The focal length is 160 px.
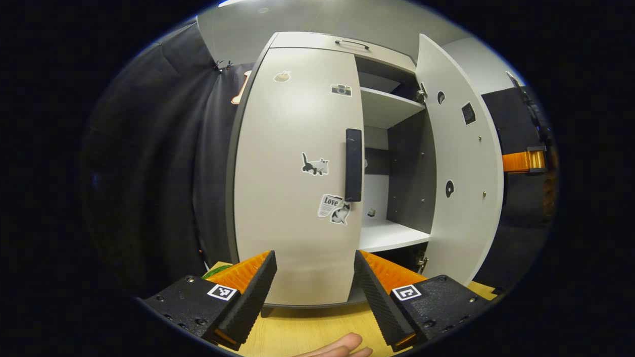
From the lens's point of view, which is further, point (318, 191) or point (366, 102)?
point (366, 102)

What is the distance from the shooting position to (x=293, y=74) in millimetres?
299

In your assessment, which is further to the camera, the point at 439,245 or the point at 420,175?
the point at 420,175

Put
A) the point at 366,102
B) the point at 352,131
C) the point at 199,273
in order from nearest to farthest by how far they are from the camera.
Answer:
the point at 352,131 → the point at 366,102 → the point at 199,273

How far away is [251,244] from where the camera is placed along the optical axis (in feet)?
0.878

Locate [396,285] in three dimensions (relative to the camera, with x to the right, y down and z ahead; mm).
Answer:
(52, 78, 74)

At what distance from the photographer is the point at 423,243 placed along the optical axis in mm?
368

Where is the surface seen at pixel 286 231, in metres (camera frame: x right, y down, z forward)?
(-0.057, 0.111, 0.279)

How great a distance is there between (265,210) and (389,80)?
2.110ft

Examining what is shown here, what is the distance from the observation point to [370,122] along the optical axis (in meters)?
0.581

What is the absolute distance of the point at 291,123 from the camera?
29.0 cm

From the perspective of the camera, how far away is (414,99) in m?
0.413

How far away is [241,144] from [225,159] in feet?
1.662

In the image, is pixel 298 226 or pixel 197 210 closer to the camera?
pixel 298 226

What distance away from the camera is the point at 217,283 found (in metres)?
0.070

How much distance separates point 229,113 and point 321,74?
61.0 centimetres

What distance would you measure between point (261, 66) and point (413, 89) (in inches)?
19.10

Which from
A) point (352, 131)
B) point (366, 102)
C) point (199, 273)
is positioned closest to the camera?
point (352, 131)

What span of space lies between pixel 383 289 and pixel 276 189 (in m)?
0.246

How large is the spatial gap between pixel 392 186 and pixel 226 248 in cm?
86.1

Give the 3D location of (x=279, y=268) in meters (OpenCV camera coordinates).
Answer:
(-0.077, 0.207, 0.272)

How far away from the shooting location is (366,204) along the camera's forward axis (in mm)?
619

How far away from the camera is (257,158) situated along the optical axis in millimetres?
278
